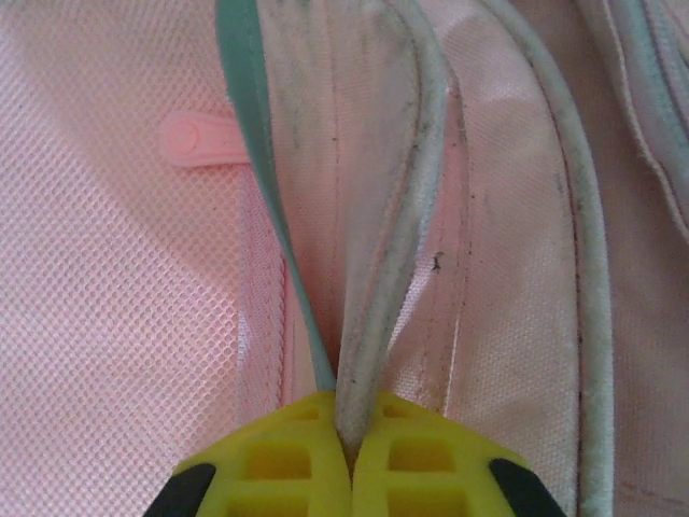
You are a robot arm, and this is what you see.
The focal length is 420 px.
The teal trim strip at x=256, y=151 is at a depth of 0.110 m.
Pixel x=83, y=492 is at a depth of 0.099 m.
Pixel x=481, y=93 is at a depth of 0.115 m.
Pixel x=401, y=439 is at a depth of 0.071 m.
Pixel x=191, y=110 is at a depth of 0.110 m.
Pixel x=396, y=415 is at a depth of 0.078 m.
